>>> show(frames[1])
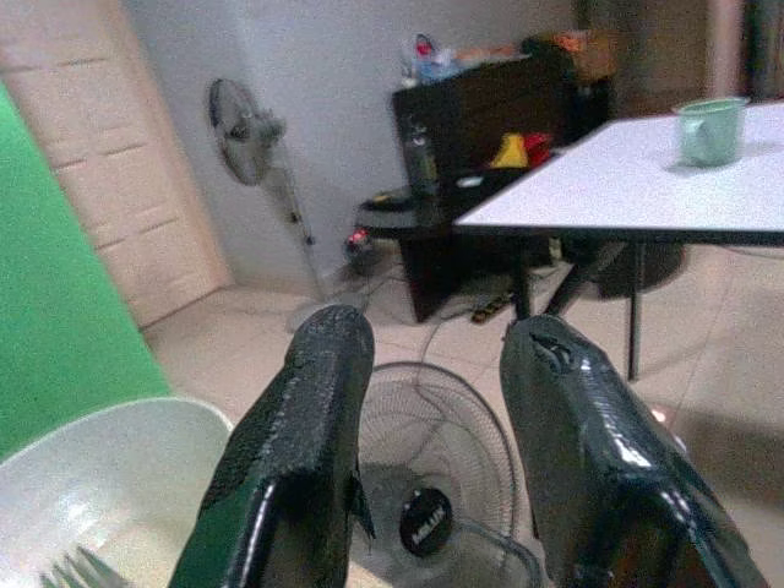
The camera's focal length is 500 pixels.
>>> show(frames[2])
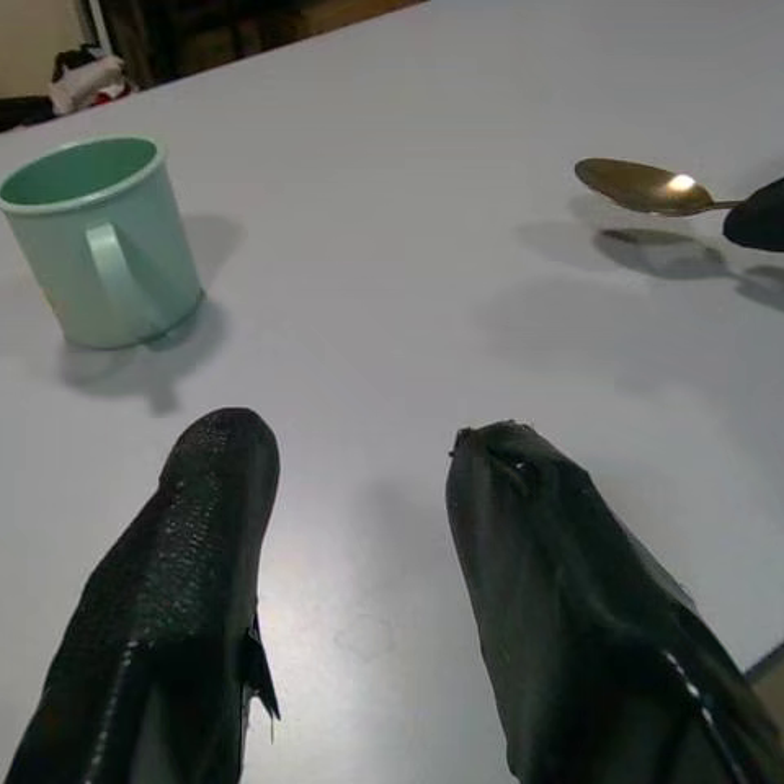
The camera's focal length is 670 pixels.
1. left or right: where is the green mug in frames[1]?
Right
